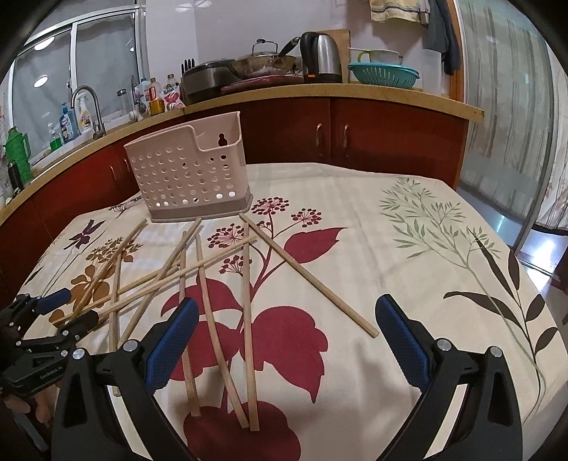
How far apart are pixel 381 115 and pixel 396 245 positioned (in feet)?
1.355

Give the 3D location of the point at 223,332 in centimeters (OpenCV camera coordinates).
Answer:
(-5.4, 8.1, 17.2)

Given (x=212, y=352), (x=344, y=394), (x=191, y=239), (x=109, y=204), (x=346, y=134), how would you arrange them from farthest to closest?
(x=109, y=204) > (x=346, y=134) > (x=191, y=239) > (x=212, y=352) > (x=344, y=394)

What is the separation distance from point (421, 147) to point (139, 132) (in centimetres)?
100.5

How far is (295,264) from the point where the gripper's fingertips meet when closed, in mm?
98

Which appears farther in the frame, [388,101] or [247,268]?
[388,101]

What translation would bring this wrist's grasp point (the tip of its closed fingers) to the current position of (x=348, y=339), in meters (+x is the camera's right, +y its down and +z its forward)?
(0.049, 0.044, 0.028)

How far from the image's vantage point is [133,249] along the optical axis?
27.5 centimetres

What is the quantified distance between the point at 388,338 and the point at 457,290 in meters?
0.153

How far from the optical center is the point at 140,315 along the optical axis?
0.184 m

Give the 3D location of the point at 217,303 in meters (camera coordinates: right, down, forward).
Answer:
(-0.066, 0.062, 0.197)

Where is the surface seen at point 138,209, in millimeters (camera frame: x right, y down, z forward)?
(-311, -64, 384)

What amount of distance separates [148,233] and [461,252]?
0.459 meters

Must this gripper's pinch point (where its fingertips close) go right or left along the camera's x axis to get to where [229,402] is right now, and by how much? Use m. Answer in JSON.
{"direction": "left", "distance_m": 0.042}

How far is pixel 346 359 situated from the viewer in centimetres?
14.4

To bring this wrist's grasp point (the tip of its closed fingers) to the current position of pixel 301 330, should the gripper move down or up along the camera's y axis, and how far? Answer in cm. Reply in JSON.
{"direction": "down", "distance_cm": 3.9}

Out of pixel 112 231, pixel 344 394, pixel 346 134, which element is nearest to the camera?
pixel 344 394

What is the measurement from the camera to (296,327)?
172 millimetres

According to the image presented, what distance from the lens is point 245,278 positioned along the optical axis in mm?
220

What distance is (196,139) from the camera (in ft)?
0.803

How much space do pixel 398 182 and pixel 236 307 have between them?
366 mm

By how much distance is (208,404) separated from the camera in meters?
0.119

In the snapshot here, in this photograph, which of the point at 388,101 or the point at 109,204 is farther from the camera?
the point at 109,204

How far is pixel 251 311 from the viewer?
7.43 inches

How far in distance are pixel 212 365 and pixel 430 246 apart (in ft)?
0.890

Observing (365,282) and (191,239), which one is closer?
(365,282)

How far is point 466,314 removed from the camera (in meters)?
0.149
